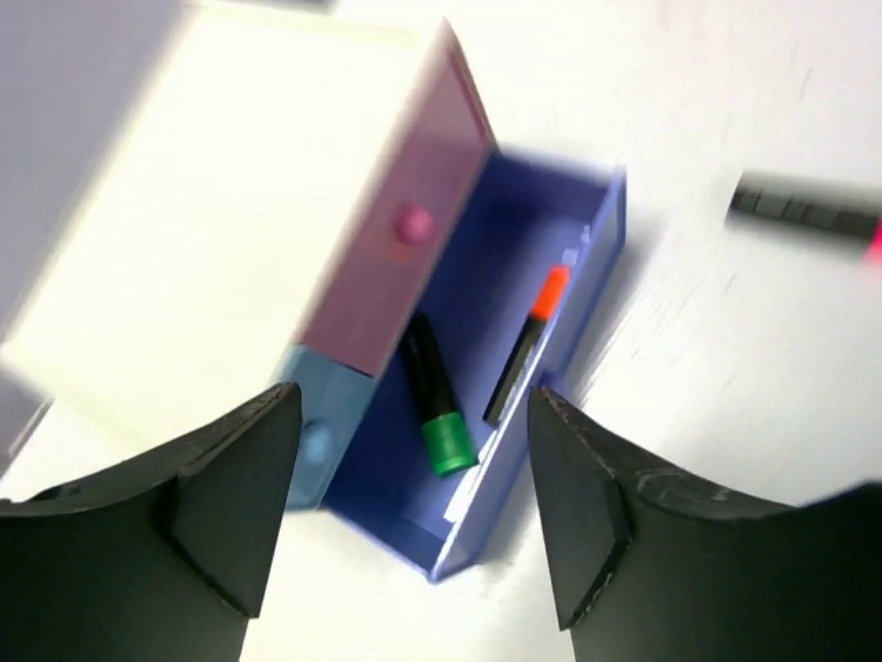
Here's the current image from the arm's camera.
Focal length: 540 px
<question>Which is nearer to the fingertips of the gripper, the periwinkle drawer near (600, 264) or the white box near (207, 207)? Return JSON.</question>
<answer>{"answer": "white box"}</answer>
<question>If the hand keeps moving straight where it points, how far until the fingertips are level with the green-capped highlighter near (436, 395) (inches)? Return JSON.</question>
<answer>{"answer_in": 4}</answer>
